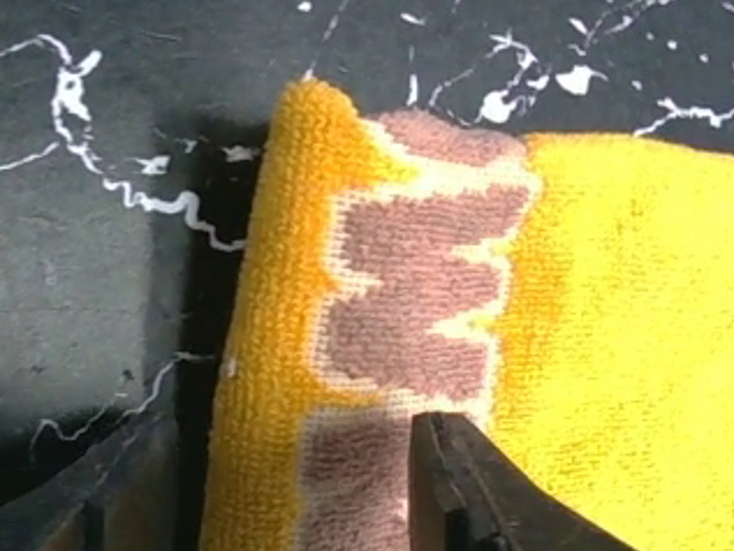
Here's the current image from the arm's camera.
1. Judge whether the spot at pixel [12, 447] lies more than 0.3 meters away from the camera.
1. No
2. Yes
1
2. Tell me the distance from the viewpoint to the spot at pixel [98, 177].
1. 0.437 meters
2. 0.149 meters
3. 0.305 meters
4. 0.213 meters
2
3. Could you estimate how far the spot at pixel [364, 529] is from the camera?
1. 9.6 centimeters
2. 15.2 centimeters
2
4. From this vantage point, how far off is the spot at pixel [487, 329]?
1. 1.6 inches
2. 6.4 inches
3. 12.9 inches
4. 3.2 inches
2
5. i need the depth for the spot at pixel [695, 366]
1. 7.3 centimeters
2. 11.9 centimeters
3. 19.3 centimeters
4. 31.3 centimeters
3
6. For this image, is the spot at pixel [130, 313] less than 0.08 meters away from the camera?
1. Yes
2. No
2
